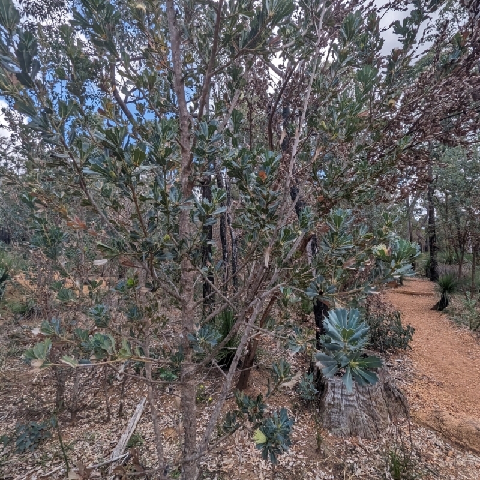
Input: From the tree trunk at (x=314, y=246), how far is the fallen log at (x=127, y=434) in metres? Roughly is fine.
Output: 2.0 meters
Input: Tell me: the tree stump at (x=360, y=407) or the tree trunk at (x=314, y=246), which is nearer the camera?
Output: The tree stump
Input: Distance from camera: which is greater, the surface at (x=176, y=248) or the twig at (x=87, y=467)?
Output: The twig at (x=87, y=467)
